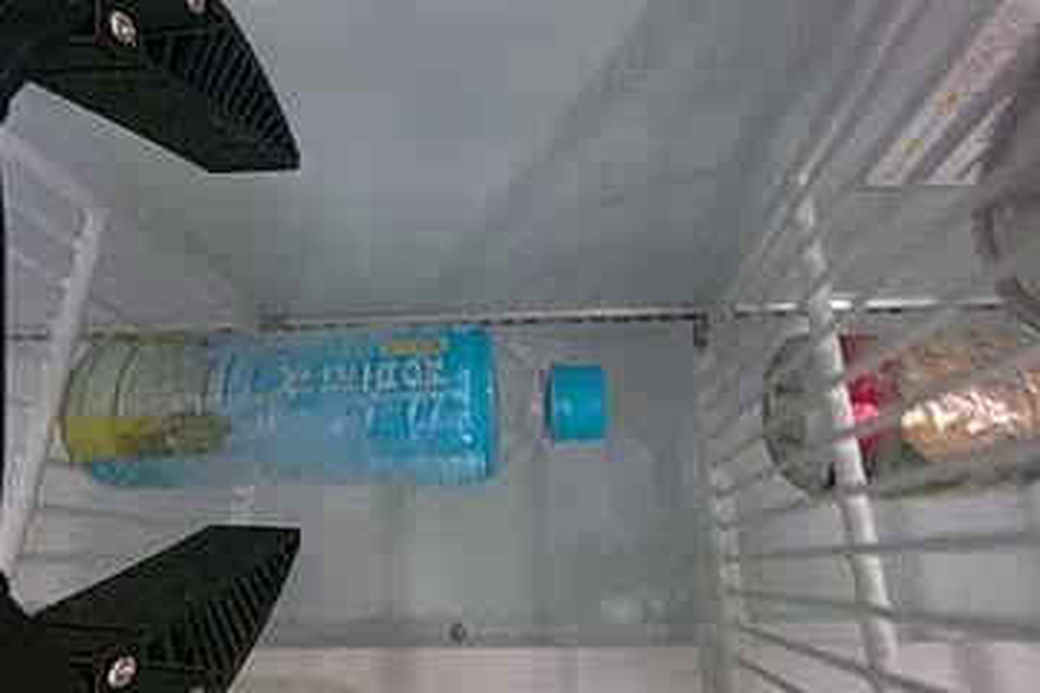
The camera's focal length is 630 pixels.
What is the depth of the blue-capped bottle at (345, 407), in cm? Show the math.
Actual span ~ 20.1 cm
Edges: (64, 410), (604, 405)
Apparent span = sqrt((604 - 64)**2 + (410 - 405)**2) = 540 px
Distance = focal length * actual span / apparent span = 630 * 20.1 / 540 = 23.4 cm
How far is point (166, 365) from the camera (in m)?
0.233
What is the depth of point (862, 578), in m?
0.187
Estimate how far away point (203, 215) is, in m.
0.274
